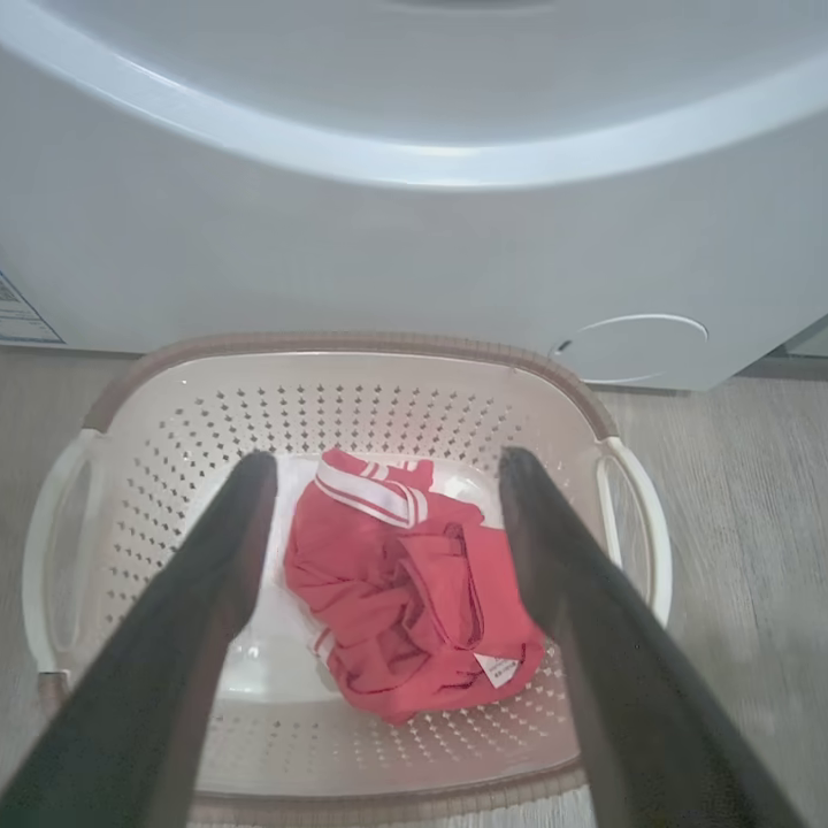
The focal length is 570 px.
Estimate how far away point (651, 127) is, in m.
0.257
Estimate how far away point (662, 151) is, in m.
0.259
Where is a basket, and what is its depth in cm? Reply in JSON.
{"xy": [190, 437], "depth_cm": 39.2}
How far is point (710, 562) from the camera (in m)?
0.488
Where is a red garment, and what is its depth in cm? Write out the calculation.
Pixel: (408, 598)
Edge pixels: (356, 457), (451, 709)
Apparent span = sqrt((451 - 356)^2 + (709 - 457)^2) = 269 px
Real span ≈ 18.7 cm
Distance from the camera = focal length * real span / apparent span = 570 * 18.7 / 269 = 39.6 cm
